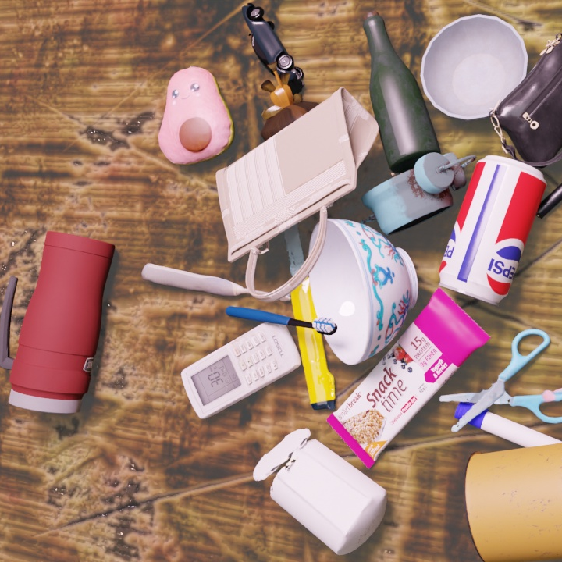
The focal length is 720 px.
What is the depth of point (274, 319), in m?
0.743
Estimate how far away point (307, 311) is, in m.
0.762
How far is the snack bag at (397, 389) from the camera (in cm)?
71.2
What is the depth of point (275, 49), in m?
0.780
